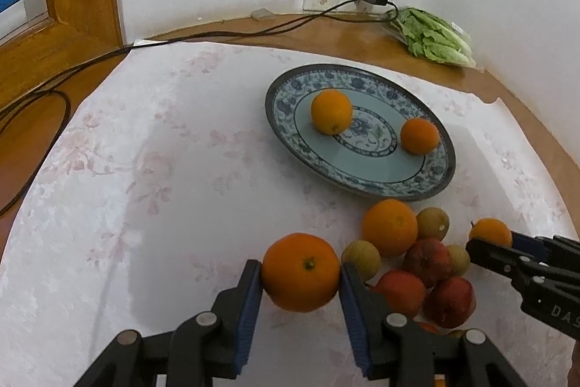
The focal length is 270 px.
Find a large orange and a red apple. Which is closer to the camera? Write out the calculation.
Large orange: at (300, 268), depth ≈ 10.5 cm
Red apple: at (449, 304), depth ≈ 12.7 cm
Depths: 10.5 < 12.7
Closer to the camera: large orange
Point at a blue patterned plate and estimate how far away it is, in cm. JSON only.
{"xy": [364, 159], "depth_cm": 20.7}
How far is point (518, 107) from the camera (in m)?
0.437
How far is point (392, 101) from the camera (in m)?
0.264
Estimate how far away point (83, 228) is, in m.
0.134
